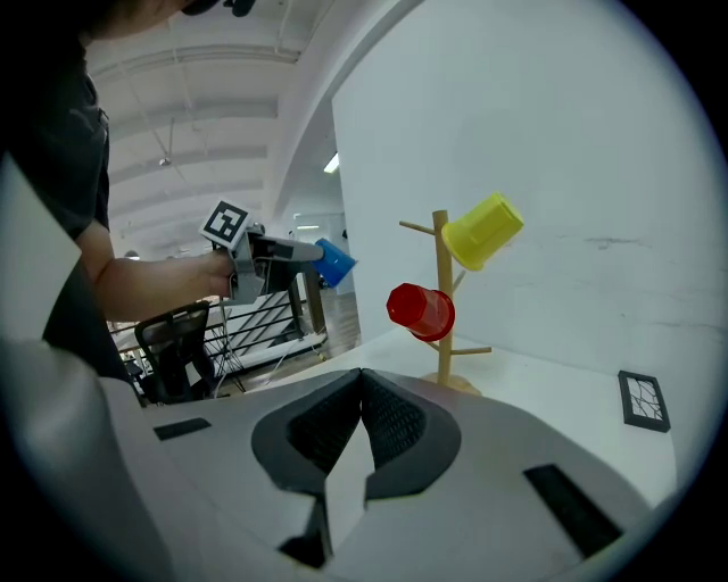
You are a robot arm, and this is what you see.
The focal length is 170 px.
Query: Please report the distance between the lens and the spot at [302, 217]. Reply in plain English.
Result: Maybe 420.7 centimeters.
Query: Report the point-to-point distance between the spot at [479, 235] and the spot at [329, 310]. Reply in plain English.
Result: Roughly 370.0 centimeters in a straight line.
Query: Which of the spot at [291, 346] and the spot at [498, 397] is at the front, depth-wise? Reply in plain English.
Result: The spot at [498, 397], by the look of it.
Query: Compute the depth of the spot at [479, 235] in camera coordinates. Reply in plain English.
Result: I'd estimate 15.9 centimeters.
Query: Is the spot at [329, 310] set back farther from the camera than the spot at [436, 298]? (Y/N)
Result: Y
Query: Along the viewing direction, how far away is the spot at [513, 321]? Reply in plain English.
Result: Roughly 35.9 centimeters.
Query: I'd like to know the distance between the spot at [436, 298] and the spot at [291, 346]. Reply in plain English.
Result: It comes to 222.7 centimeters.
